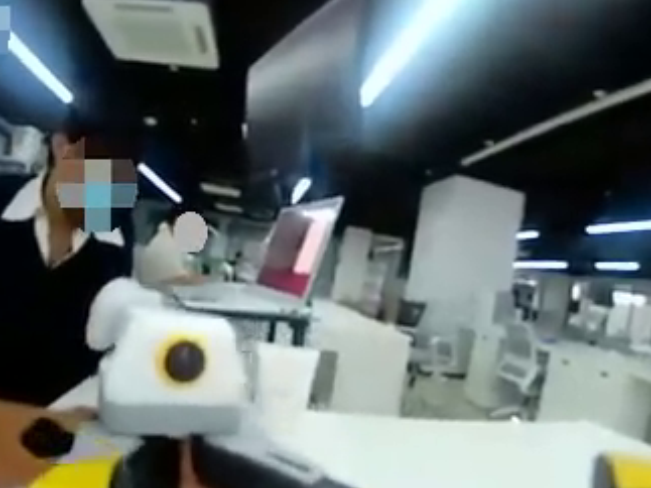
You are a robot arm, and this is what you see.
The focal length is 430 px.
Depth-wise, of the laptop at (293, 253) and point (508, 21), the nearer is the laptop at (293, 253).
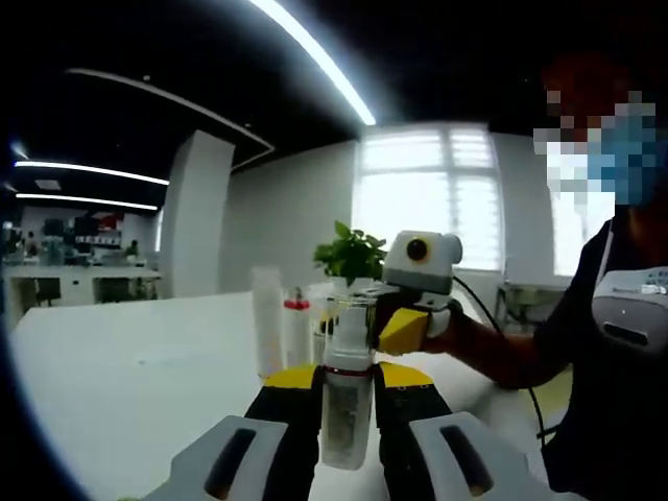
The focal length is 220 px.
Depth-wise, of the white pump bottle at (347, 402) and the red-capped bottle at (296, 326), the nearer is the white pump bottle.
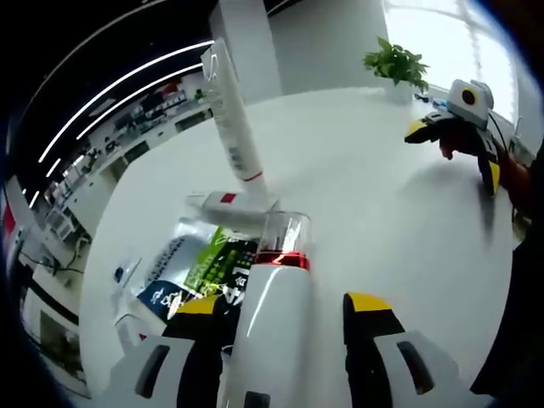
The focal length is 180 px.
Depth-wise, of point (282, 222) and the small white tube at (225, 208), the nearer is point (282, 222).
